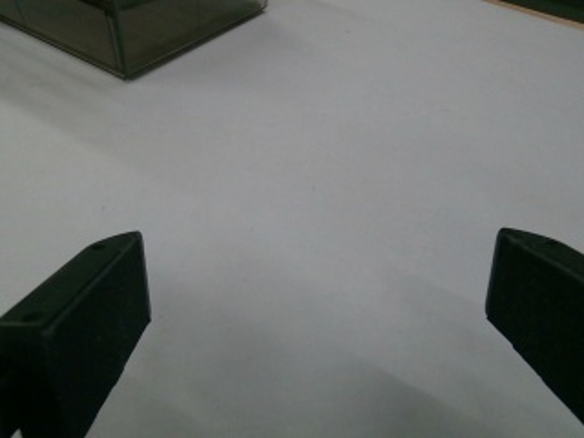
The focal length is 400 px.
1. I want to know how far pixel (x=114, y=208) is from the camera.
~14.5 centimeters
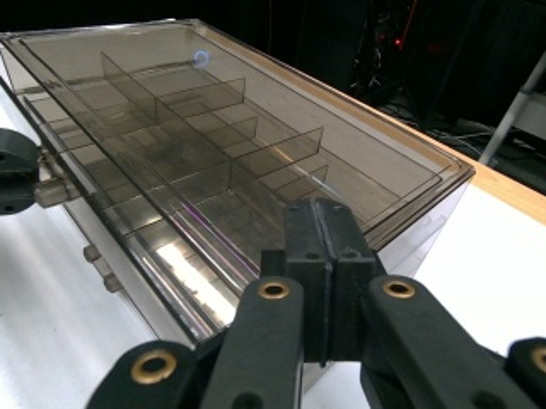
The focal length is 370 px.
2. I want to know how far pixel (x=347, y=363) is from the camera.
~19.7 centimeters
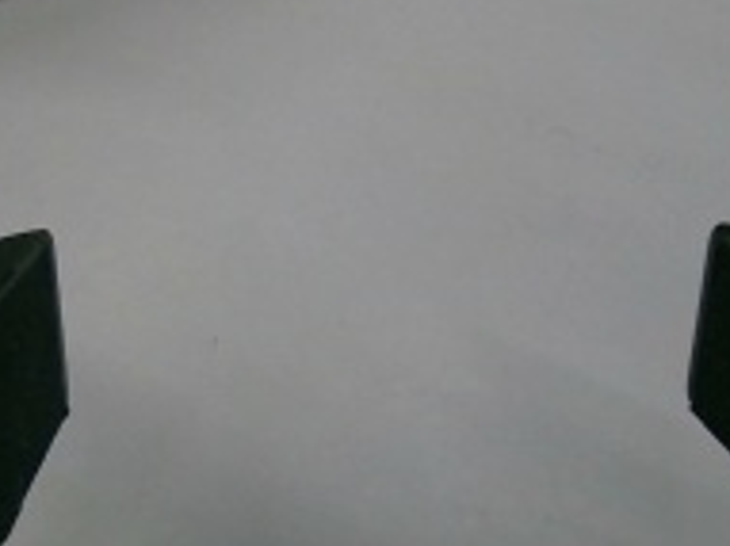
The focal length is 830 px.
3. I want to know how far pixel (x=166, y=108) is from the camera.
~18.8 centimeters
